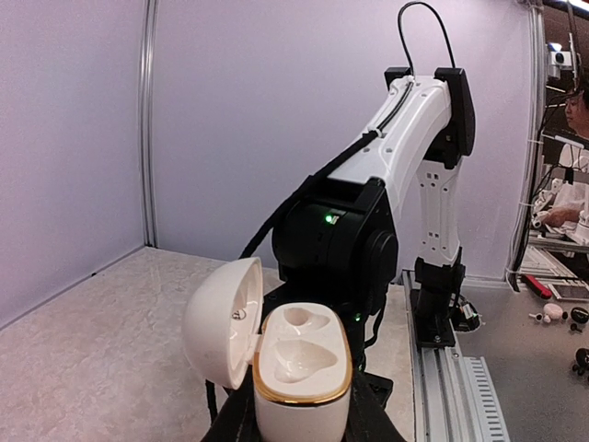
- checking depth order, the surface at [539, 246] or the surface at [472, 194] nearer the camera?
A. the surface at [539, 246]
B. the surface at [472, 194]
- B.
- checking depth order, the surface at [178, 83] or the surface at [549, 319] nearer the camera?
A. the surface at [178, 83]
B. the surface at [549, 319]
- B.
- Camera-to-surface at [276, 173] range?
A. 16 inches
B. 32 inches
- B.
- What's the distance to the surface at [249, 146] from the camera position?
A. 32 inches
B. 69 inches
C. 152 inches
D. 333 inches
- A.
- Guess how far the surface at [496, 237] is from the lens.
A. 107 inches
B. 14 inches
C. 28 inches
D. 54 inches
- C.
